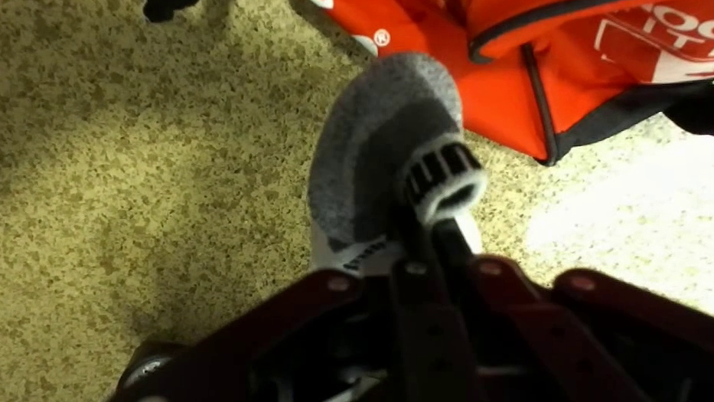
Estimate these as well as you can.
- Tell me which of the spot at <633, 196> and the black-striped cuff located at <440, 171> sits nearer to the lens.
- the black-striped cuff located at <440, 171>
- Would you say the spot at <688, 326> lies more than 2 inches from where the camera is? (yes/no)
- yes
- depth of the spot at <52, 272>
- approx. 16.8 inches
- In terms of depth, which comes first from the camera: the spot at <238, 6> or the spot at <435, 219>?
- the spot at <435, 219>
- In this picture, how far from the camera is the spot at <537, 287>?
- approx. 5.0 inches
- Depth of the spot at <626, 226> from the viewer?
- approx. 16.4 inches
